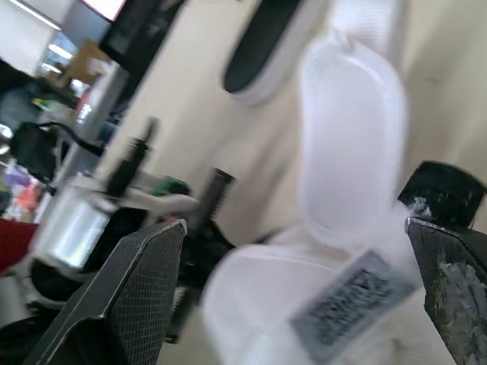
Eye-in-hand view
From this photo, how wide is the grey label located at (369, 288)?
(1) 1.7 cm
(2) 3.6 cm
(1)

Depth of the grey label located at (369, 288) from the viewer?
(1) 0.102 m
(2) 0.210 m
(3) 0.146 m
(1)

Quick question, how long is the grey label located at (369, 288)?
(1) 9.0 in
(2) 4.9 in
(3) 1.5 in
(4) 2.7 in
(3)

